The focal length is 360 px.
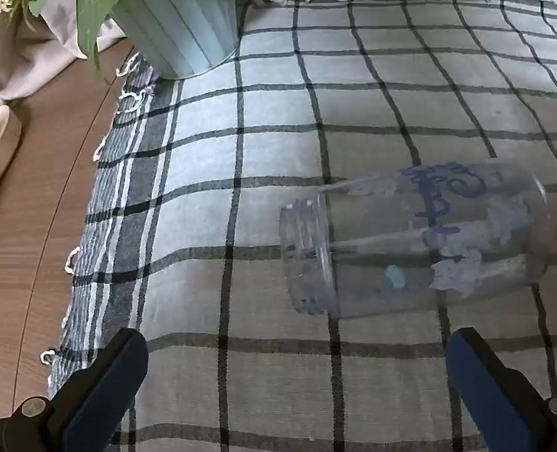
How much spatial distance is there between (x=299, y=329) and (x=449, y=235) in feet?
0.32

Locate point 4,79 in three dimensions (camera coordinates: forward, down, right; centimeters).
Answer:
(42.4, -23.3, -44.3)

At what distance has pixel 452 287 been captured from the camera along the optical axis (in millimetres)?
136

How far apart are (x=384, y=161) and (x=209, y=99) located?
6.51 inches

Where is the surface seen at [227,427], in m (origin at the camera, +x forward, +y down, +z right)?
(0.170, 0.106, -0.028)

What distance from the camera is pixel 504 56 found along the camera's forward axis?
0.27 meters

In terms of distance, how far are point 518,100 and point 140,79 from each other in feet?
1.21

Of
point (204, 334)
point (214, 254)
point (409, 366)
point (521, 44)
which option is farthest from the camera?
point (521, 44)

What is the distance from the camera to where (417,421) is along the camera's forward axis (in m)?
0.15

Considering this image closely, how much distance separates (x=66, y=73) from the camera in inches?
16.99

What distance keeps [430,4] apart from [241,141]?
0.924ft

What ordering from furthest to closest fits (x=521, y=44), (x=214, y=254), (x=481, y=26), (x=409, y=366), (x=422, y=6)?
(x=422, y=6) > (x=481, y=26) > (x=521, y=44) > (x=214, y=254) > (x=409, y=366)

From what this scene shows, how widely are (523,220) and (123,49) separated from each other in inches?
19.10

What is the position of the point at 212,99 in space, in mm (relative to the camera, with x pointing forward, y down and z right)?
(304, -111, -59)

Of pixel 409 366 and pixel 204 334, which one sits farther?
pixel 204 334

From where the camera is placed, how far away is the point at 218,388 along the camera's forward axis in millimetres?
181

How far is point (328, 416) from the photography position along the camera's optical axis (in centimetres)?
16.4

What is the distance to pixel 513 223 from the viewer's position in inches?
5.00

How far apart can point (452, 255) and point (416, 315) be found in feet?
0.20

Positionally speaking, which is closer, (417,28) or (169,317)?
(169,317)

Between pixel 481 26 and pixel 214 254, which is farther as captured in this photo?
pixel 481 26

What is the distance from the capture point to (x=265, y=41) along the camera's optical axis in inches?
13.34

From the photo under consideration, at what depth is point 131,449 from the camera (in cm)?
17.0
